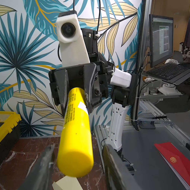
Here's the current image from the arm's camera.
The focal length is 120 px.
distance left right from fingers to the glue stick at (74, 153) in centimeters? -> Should be 0.2 centimetres to the left.
